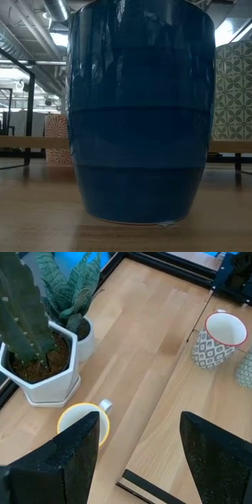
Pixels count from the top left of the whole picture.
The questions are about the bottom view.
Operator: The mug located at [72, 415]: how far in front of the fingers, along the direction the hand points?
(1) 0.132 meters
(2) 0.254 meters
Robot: 2
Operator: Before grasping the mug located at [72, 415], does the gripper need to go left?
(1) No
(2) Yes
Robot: 2
